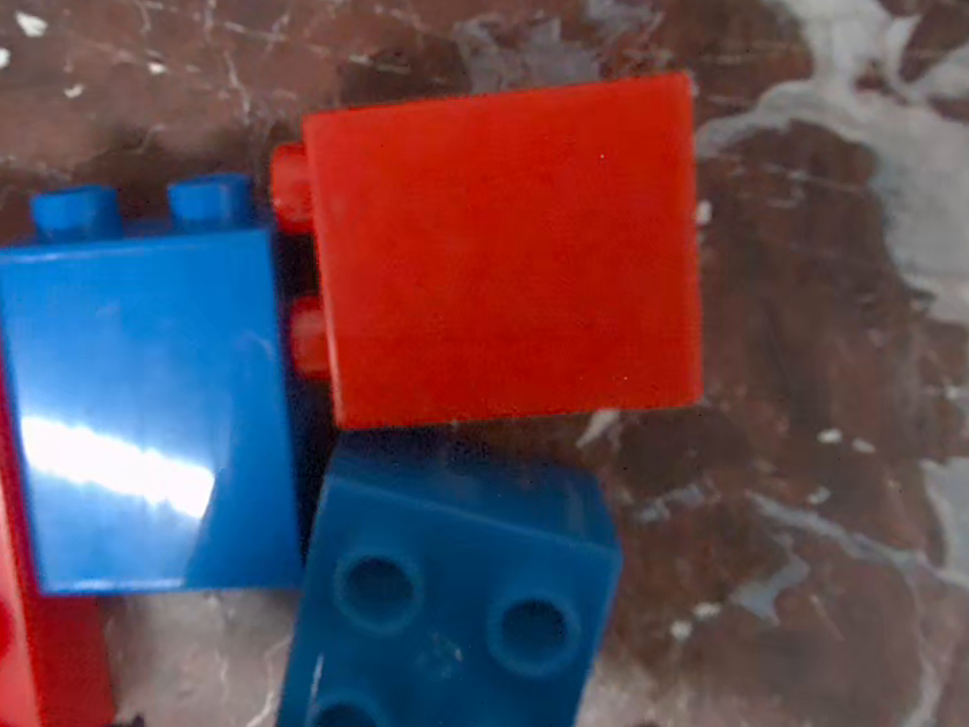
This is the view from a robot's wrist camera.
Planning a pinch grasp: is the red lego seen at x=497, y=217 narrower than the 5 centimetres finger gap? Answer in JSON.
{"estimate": true}
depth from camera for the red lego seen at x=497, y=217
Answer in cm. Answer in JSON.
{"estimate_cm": 9.2}
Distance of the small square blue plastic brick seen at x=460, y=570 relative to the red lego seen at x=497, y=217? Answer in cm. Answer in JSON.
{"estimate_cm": 3.5}
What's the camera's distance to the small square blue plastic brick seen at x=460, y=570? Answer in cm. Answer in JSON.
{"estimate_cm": 9.6}
